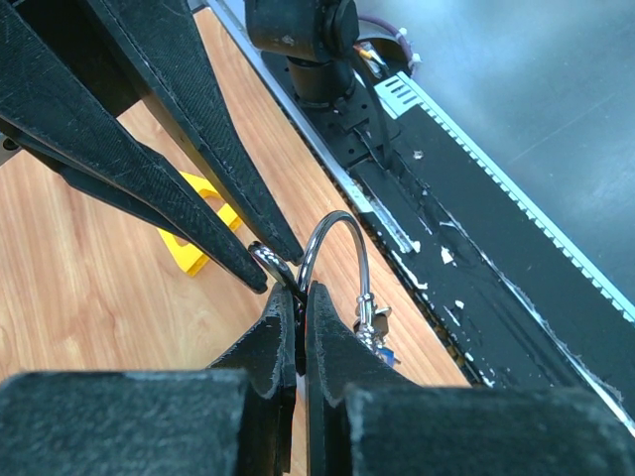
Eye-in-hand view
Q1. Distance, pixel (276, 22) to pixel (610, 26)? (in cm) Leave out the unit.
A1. 35.0

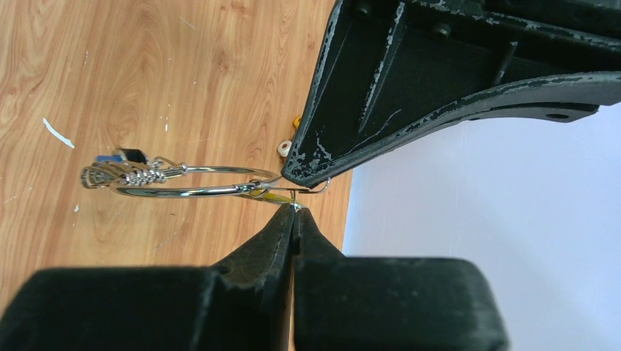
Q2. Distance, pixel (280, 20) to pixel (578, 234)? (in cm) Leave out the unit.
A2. 63.1

